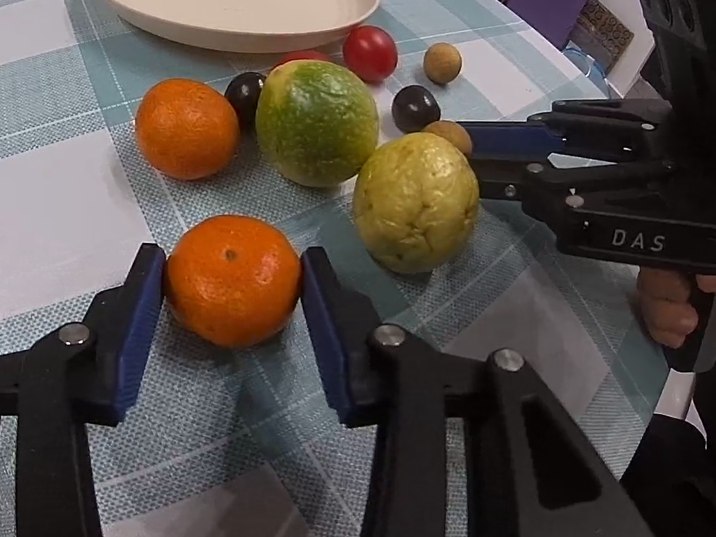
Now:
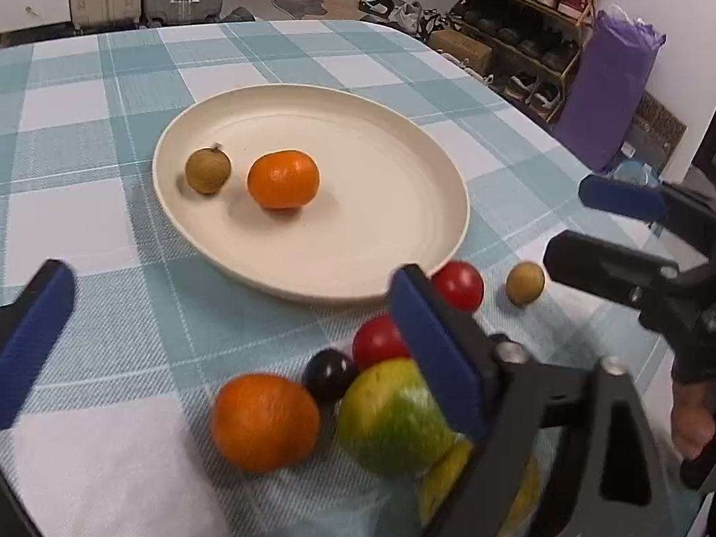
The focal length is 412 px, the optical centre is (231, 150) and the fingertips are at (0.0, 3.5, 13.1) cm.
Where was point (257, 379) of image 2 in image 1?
[179, 82]
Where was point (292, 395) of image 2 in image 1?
[213, 98]
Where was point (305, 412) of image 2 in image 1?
[226, 115]
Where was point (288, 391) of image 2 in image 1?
[209, 94]
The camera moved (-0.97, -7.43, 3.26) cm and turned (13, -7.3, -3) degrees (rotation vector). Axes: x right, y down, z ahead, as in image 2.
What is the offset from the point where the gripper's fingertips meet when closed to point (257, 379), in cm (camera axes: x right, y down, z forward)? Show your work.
Same point in image 1: (179, 82)
Lens distortion: too large to triangulate
Depth ≈ 13.3 cm
Right of the camera ≈ 0.9 cm
Down from the camera ≈ 8.3 cm
Offset = (right, down, depth) - fingertips = (0.9, 8.3, 13.3) - (0.0, 3.5, 13.1) = (0.9, 4.8, 0.2) cm
Is that point where the fingertips would close? no
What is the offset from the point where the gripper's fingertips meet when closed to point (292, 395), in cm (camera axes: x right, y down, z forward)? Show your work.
Same point in image 1: (213, 98)
Lens distortion: too large to triangulate
Depth ≈ 12.6 cm
Right of the camera ≈ 2.1 cm
Down from the camera ≈ 8.7 cm
Offset = (right, down, depth) - fingertips = (2.1, 8.7, 12.6) - (0.0, 3.5, 13.1) = (2.1, 5.2, -0.5) cm
Is that point where the fingertips would close? no
